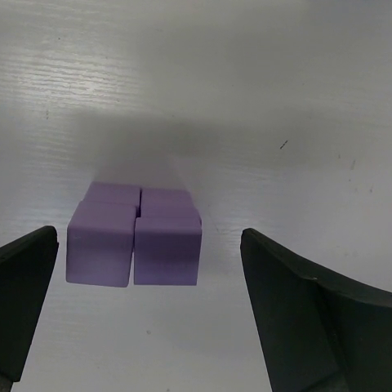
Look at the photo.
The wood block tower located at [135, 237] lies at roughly 14.1cm from the camera.
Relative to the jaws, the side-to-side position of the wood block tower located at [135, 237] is 0.5cm to the left.
